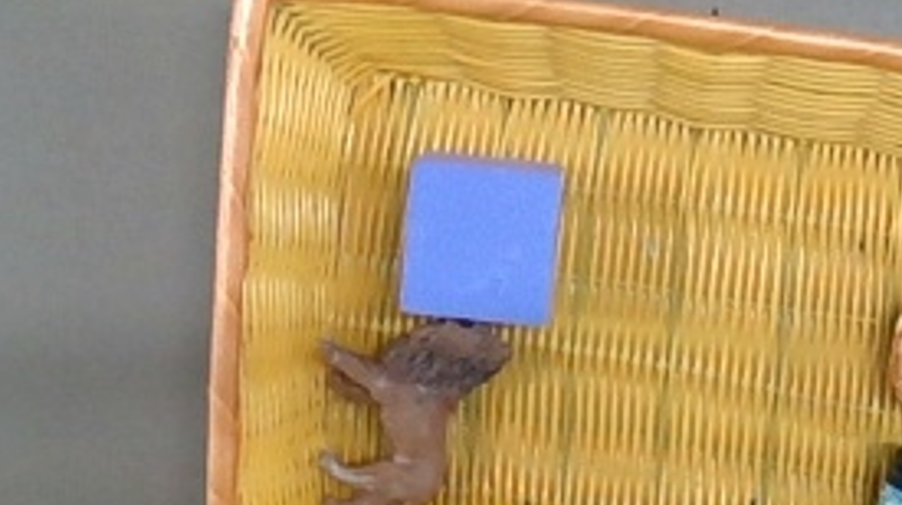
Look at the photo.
Is this statement true or false: the purple cube at (480, 214) is larger than the yellow woven tray at (772, 181) in real life?
A) false B) true
Answer: A)
Which is less likely to get stuck when fed through a small hole, the yellow woven tray at (772, 181) or the purple cube at (480, 214)?
A) the purple cube B) the yellow woven tray
Answer: A)
